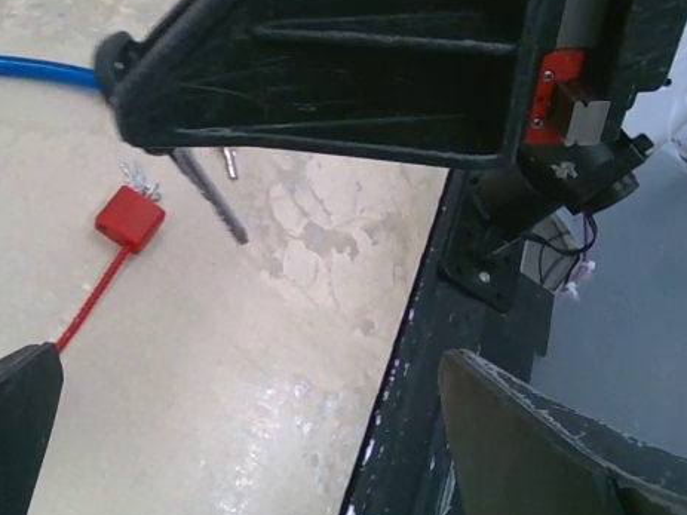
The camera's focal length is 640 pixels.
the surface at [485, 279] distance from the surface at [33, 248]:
345 mm.
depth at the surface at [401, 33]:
119 mm.
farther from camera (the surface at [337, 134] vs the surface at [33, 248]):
The surface at [33, 248].
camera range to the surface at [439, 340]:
490 mm.
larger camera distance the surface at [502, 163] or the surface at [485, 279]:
The surface at [485, 279].
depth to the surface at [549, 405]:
109 mm.
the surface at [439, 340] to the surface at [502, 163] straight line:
374 mm.
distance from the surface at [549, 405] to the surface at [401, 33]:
71 mm.
